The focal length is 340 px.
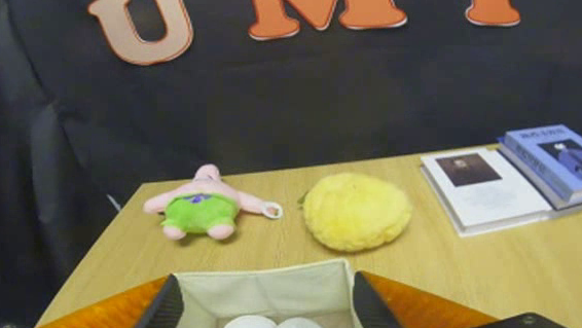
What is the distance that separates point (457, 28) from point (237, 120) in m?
0.59

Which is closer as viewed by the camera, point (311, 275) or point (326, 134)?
point (311, 275)

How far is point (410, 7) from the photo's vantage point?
0.63 meters

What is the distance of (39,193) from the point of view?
0.80 meters

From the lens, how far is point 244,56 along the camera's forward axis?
71.9cm

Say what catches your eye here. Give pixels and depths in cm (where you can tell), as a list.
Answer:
- table (554, 265)
- open storage box (256, 296): 34.5 cm

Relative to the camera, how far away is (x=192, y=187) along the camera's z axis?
585 millimetres

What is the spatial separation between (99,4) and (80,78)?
245mm

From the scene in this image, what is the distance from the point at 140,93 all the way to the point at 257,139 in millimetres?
335

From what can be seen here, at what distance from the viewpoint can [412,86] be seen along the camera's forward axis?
0.73 metres

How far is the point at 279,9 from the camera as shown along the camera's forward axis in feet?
2.14

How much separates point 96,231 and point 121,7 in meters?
0.80

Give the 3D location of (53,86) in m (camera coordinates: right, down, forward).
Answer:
(-0.677, -0.260, 0.774)

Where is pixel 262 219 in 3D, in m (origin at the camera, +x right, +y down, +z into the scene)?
(-0.052, 0.119, 0.622)

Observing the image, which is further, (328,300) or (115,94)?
(115,94)

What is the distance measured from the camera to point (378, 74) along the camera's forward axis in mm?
726

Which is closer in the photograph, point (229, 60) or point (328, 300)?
point (328, 300)

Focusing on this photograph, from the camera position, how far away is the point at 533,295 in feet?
1.10
